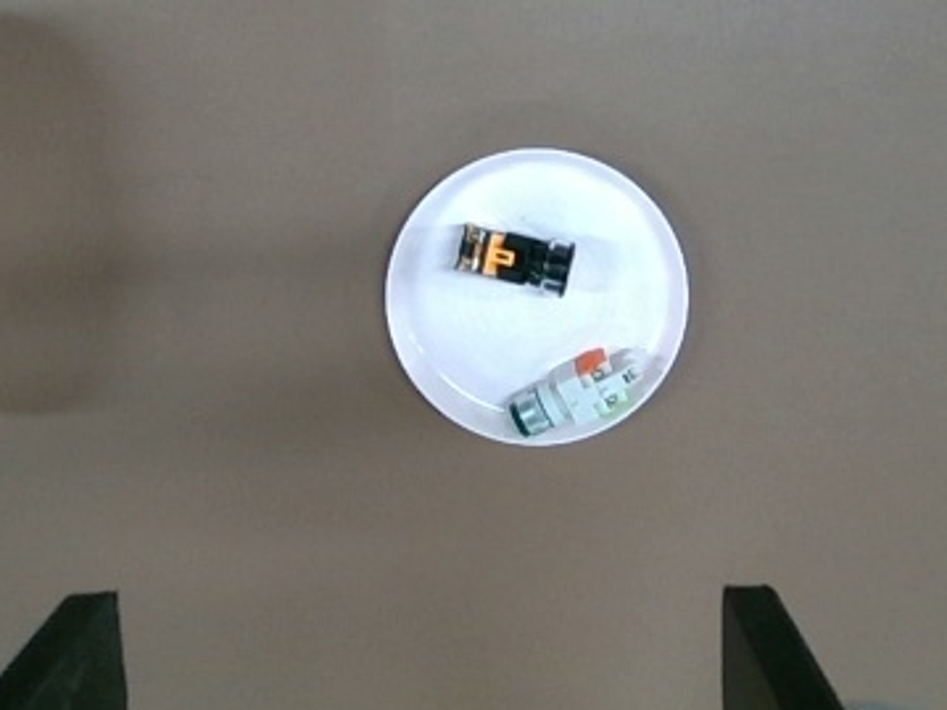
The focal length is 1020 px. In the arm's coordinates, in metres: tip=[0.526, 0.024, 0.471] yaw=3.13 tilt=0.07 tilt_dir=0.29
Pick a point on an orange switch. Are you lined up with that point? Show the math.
Orange switch: pixel (518, 259)
Spot straight below the gripper: (511, 233)
Offset right in the image ~ 0.005 m
Offset up in the image ~ -0.015 m
Image right, in the arm's axes = (cos(yaw), sin(yaw)) = (cos(3.13), sin(3.13)) = (-1.000, 0.012)
Image up, in the arm's axes = (-sin(yaw), cos(yaw)) = (-0.012, -1.000)
Move = offset right * image right + offset up * image up = 0.005 * (-1.000, 0.012) + (-0.015) * (-0.012, -1.000) = (-0.005, 0.015) m
Target = tip + move = (0.526, 0.024) + (-0.005, 0.015) = (0.521, 0.039) m
Distance to move = sqrt((-0.005)**2 + 0.015**2) = 0.016 m
Lined up (within 0.02 m)? 0.016 < 0.02, so yes
